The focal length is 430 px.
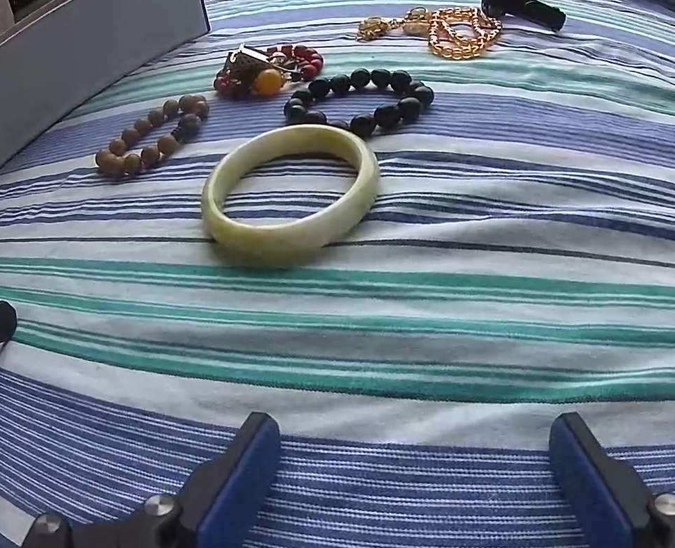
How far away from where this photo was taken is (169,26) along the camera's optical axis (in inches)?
13.30

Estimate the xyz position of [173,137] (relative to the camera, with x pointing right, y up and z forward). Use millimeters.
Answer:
(-95, 76, 221)

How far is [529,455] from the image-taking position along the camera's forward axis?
10.0 centimetres

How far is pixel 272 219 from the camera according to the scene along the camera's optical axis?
0.173m

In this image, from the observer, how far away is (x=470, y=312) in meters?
0.132

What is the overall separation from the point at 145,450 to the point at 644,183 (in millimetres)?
230

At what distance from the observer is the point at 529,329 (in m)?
0.123

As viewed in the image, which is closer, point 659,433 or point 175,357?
point 659,433

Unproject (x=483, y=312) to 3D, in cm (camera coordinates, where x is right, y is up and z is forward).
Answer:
(4.7, -1.2, 13.1)

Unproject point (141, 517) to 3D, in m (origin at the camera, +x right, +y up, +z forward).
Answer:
(-0.041, -0.047, 0.069)

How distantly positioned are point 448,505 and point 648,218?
0.472 feet

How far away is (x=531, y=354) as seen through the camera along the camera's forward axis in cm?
11.7

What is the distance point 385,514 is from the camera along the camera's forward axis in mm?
97

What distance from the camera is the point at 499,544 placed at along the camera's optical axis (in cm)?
8.6

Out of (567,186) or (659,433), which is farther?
(567,186)

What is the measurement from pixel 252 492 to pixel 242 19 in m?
0.435

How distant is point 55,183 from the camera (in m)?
0.236

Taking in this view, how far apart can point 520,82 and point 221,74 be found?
0.194 m

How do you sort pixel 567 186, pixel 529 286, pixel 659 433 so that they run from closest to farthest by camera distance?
1. pixel 659 433
2. pixel 529 286
3. pixel 567 186

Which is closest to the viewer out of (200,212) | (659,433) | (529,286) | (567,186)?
(659,433)

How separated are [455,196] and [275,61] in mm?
173

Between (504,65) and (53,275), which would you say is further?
(504,65)
